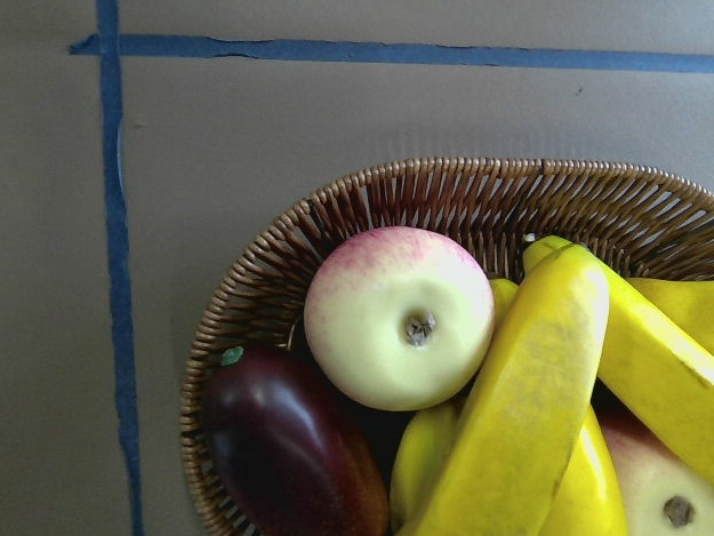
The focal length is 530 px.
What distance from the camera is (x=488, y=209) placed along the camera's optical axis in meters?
0.262

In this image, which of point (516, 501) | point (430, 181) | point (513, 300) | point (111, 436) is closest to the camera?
point (516, 501)

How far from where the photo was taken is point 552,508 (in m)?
0.200

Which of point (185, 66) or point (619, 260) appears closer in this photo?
point (185, 66)

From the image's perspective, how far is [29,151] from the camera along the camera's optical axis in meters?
0.244

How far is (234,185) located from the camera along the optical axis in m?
0.261

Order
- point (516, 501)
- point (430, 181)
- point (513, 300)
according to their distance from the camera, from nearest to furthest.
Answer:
point (516, 501), point (513, 300), point (430, 181)

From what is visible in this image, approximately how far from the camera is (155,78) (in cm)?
25.1

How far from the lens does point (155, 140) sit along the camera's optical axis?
9.97 inches

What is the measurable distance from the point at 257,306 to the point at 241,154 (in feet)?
0.253

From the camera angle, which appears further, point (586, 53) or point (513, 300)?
point (586, 53)

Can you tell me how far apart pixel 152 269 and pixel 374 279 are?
121mm

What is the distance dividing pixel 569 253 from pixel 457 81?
11.5cm

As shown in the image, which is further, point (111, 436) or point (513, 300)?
point (111, 436)

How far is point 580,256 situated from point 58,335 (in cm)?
23.9

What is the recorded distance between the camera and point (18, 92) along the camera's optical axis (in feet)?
0.791

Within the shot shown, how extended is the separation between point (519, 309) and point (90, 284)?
197 mm

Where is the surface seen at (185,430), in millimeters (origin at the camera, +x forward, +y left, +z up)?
(225, 73, -69)

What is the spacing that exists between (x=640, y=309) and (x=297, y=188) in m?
0.168

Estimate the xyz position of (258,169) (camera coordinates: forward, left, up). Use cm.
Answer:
(26.2, 4.9, 4.9)

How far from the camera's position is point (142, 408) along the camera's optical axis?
263mm

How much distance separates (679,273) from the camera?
288 mm

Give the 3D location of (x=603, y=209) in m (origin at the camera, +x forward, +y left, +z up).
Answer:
(0.271, -0.127, 0.030)
